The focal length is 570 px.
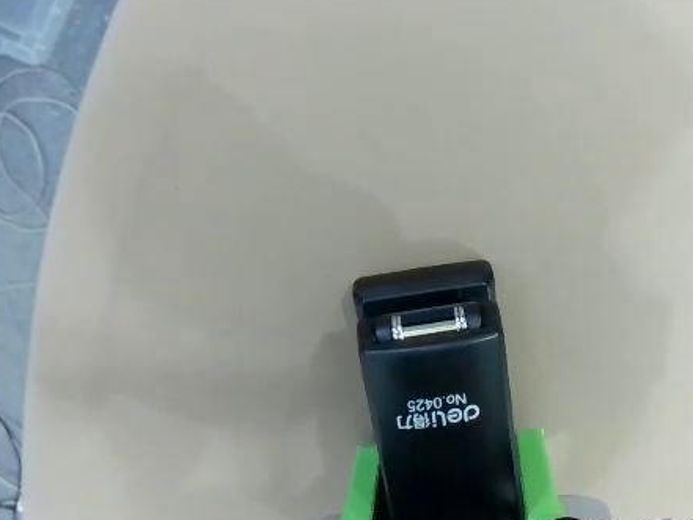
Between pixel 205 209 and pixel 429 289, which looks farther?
pixel 205 209

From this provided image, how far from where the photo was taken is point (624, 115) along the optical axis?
0.117 meters

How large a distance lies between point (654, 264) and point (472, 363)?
6.4 cm

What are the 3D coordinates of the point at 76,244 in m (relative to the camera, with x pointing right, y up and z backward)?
(-0.072, 0.005, -0.140)

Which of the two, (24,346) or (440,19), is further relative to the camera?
(24,346)

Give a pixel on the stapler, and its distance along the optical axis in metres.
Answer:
(439, 446), 0.107 metres

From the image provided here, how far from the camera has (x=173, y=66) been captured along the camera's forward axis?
122 millimetres

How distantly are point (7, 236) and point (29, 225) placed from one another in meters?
0.070

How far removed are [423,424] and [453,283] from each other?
29mm

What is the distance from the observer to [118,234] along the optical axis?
0.455 feet

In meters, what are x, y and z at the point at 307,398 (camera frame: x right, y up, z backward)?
(-0.011, -0.038, -0.153)

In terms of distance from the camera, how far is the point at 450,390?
104 millimetres

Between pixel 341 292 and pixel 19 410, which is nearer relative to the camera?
pixel 341 292

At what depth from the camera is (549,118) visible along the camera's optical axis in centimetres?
12.0

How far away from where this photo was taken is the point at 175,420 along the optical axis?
0.526 feet

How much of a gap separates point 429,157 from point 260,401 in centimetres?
8.1

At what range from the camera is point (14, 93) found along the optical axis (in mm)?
993

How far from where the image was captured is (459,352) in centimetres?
10.3
